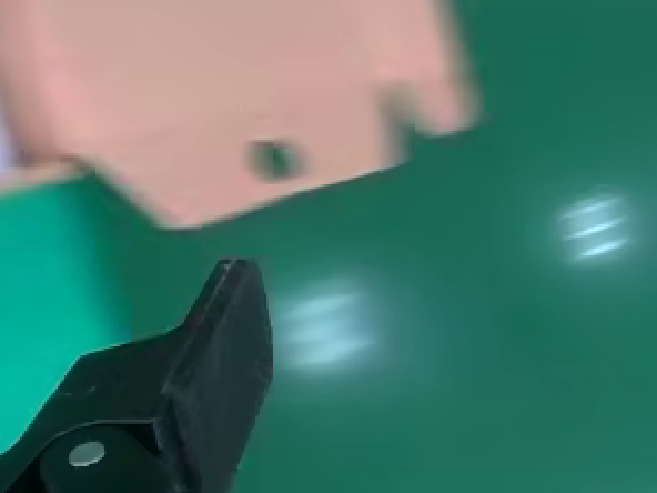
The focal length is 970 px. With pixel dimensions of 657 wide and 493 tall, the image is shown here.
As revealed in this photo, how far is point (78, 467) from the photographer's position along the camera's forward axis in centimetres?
10.5

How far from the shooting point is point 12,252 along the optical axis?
474 mm

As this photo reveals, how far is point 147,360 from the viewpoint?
0.12 metres

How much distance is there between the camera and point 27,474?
0.358ft
